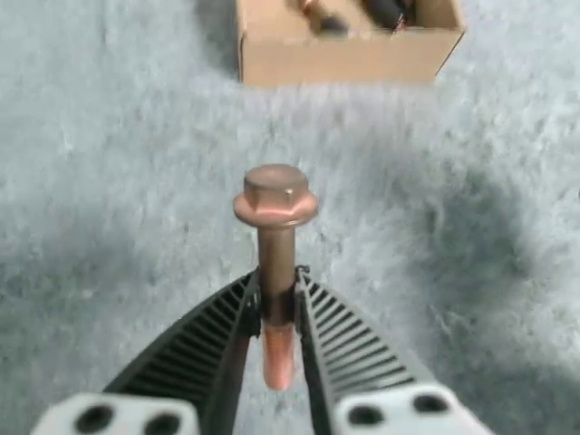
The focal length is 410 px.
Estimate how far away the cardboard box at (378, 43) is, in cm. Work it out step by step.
Actual size ≈ 15.0 cm
Opposite edges: (238, 43), (457, 43)
Apparent size = 457 - 238 = 219 px
Distance from the camera = focal length × actual size / apparent size = 410 × 15.0 / 219 = 28.1 cm
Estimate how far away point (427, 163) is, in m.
0.294
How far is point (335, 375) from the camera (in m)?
0.083
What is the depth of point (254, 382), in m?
0.235
